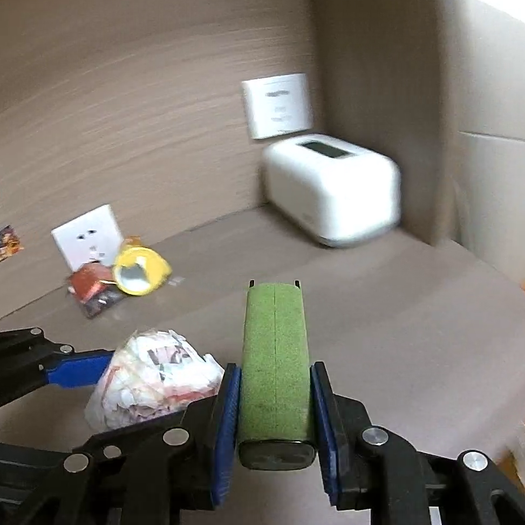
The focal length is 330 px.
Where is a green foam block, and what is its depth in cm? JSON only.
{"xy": [274, 423], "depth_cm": 9.5}
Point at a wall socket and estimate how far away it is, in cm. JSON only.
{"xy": [88, 238], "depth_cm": 39.2}
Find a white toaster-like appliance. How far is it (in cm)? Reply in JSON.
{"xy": [334, 187], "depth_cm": 32.9}
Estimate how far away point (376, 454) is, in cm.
7.1
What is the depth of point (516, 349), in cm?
23.5
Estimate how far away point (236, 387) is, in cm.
10.6
